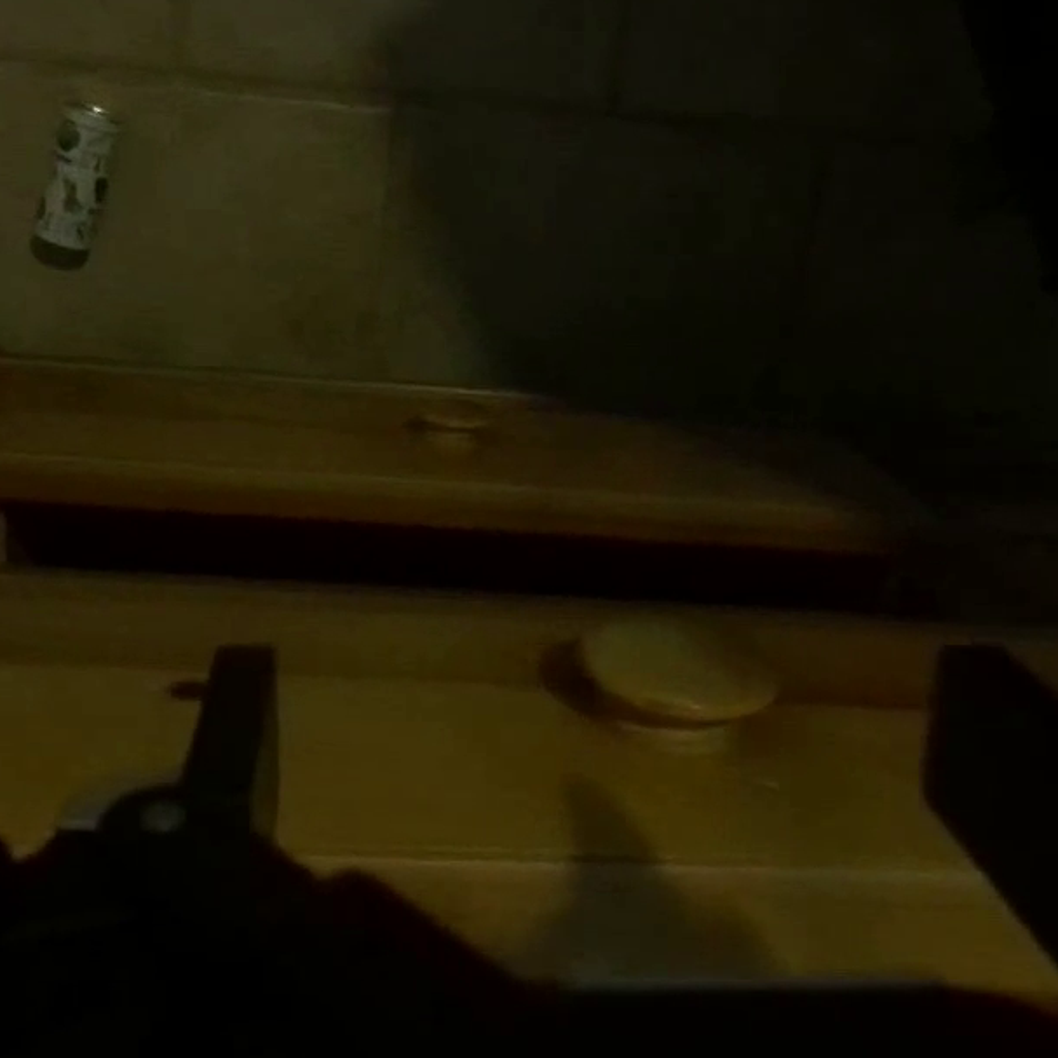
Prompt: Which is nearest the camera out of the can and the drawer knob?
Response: the drawer knob

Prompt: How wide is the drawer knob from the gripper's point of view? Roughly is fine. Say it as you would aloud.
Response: four centimetres

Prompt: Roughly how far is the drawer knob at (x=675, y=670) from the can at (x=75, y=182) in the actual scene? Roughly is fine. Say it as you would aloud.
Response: sixty-six centimetres

